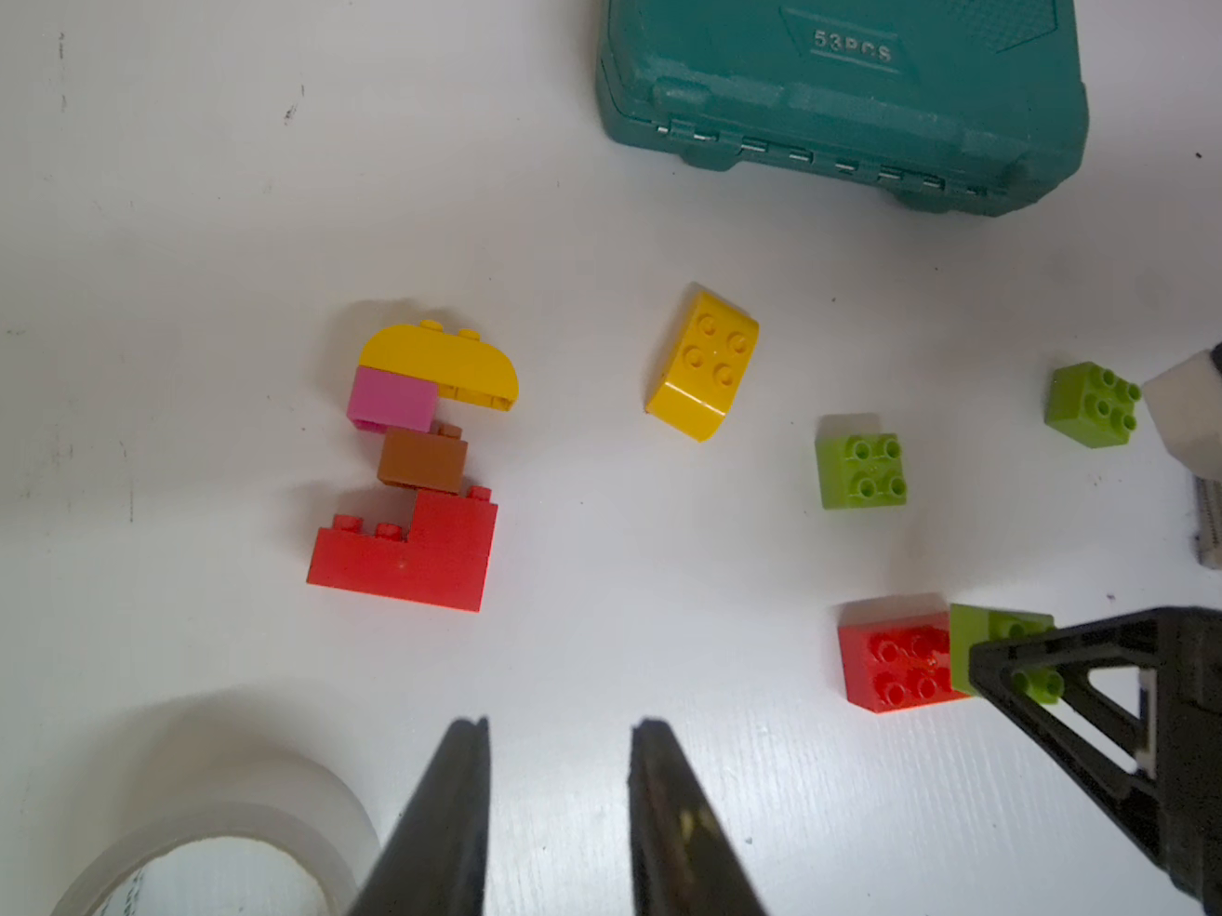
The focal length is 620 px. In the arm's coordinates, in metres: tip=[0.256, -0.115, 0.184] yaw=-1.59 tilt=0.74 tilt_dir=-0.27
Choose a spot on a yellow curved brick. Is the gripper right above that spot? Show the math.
Yellow curved brick: at (424, 352)
Spot straight below the gripper: (469, 635)
Gap right in the picture: about -0.024 m
Gap up in the picture: about 0.103 m
Picture right, in the arm's axes = (cos(yaw), sin(yaw)) = (cos(-1.59), sin(-1.59)) = (-0.019, -1.000)
Picture up, in the arm's axes = (-sin(yaw), cos(yaw)) = (1.000, -0.019)
Move = gap right * picture right + gap up * picture up = -0.024 * (-0.019, -1.000) + 0.103 * (1.000, -0.019) = (0.103, 0.022) m
Target = tip + move = (0.256, -0.115) + (0.103, 0.022) = (0.359, -0.093) m
Length of the move = sqrt(0.103^2 + 0.022^2) = 0.105 m
Lined up (within 0.02 m)? 0.105 >= 0.02, so no
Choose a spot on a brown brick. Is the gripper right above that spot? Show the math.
Brown brick: at (424, 458)
Spot straight below the gripper: (469, 635)
Gap right in the picture: about -0.022 m
Gap up in the picture: about 0.064 m
Picture right, in the arm's axes = (cos(yaw), sin(yaw)) = (cos(-1.59), sin(-1.59)) = (-0.019, -1.000)
Picture up, in the arm's axes = (-sin(yaw), cos(yaw)) = (1.000, -0.019)
Move = gap right * picture right + gap up * picture up = -0.022 * (-0.019, -1.000) + 0.064 * (1.000, -0.019) = (0.064, 0.021) m
Target = tip + move = (0.256, -0.115) + (0.064, 0.021) = (0.320, -0.094) m
Length of the move = sqrt(0.064^2 + 0.021^2) = 0.067 m
Lined up (within 0.02 m)? 0.067 >= 0.02, so no
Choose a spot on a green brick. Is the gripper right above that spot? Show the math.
Green brick: at (1094, 399)
Spot straight below the gripper: (469, 635)
Gap right in the picture: about 0.305 m
Gap up in the picture: about 0.101 m
Picture right, in the arm's axes = (cos(yaw), sin(yaw)) = (cos(-1.59), sin(-1.59)) = (-0.019, -1.000)
Picture up, in the arm's axes = (-sin(yaw), cos(yaw)) = (1.000, -0.019)
Move = gap right * picture right + gap up * picture up = 0.305 * (-0.019, -1.000) + 0.101 * (1.000, -0.019) = (0.095, -0.307) m
Target = tip + move = (0.256, -0.115) + (0.095, -0.307) = (0.351, -0.422) m
Length of the move = sqrt(0.095^2 + (-0.307)^2) = 0.321 m
Lined up (within 0.02 m)? 0.321 >= 0.02, so no
